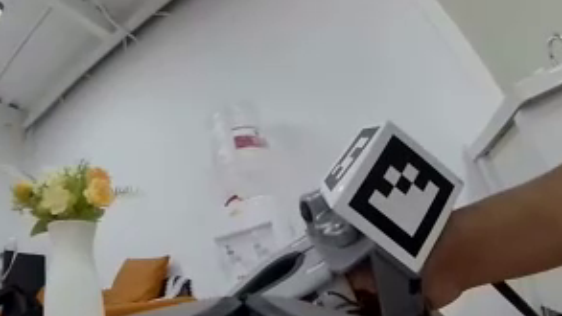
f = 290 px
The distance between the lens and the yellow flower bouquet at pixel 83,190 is 41.5 cm.
